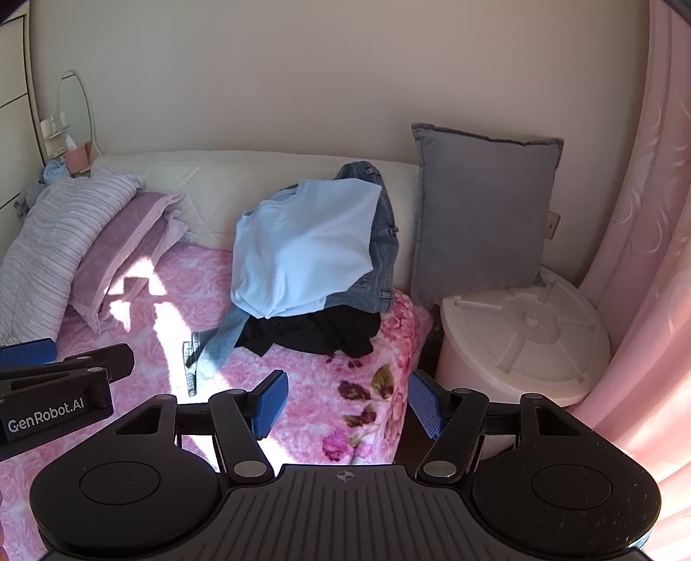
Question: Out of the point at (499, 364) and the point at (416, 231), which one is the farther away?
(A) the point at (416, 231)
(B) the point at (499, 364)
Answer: (A)

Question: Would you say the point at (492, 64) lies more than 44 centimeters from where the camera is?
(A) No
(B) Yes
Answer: (B)

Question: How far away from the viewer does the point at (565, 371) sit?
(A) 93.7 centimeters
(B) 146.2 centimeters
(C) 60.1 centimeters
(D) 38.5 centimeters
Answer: (C)

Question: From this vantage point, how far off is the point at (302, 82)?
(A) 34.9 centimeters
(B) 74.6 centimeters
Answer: (B)

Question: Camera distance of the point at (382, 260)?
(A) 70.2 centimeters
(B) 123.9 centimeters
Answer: (A)

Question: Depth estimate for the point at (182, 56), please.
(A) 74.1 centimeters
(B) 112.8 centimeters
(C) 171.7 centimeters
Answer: (A)

